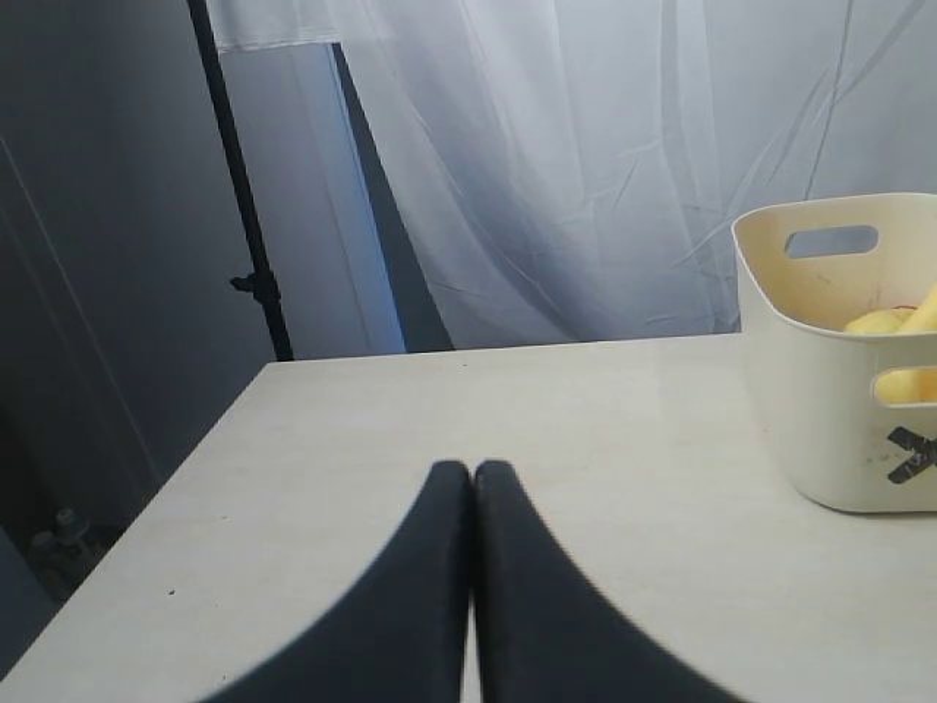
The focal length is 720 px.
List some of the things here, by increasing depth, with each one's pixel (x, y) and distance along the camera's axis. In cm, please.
1. beige plastic basket: [811, 381], 46.2 cm
2. yellow object: [904, 385], 50.9 cm
3. yellow object: [886, 321], 56.6 cm
4. white plastic sheet: [558, 170], 89.2 cm
5. black metal pole: [261, 283], 91.5 cm

